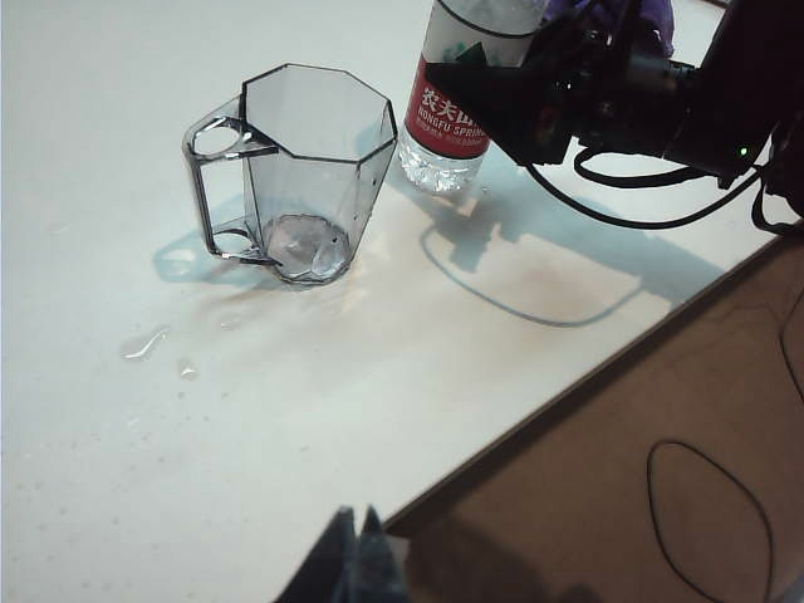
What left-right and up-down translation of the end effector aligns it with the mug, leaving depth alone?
4.3cm to the left, 0.5cm up.
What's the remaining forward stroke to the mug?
About 21.1cm.
